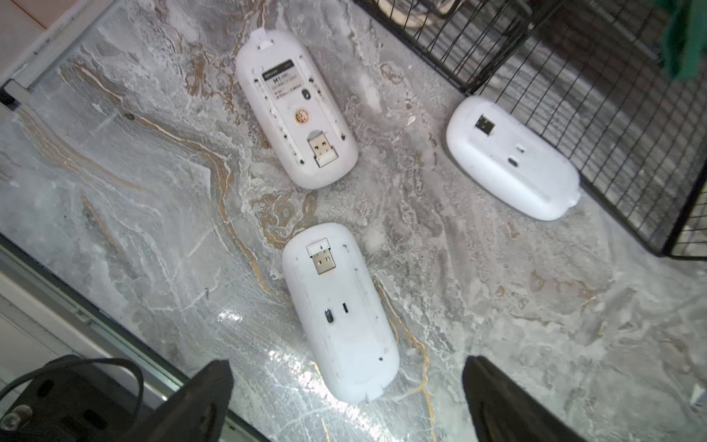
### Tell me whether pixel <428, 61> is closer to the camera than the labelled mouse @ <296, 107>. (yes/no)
no

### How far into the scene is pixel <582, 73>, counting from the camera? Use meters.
roughly 0.220 m

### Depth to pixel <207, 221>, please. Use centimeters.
roughly 17.8 cm

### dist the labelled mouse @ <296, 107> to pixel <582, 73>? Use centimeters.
roughly 25.5 cm

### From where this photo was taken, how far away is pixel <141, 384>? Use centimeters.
roughly 16.2 cm

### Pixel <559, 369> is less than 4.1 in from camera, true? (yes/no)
no

